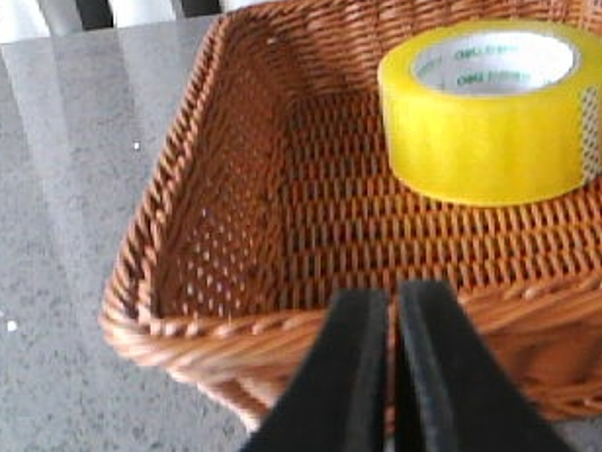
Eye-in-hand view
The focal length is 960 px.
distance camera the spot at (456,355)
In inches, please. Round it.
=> approx. 4 inches
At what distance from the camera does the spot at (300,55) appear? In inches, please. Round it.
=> approx. 23 inches
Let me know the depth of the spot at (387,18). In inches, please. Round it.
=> approx. 22 inches
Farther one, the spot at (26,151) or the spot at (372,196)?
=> the spot at (26,151)
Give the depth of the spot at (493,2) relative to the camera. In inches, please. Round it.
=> approx. 22 inches
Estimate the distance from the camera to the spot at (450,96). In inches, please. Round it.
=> approx. 16 inches
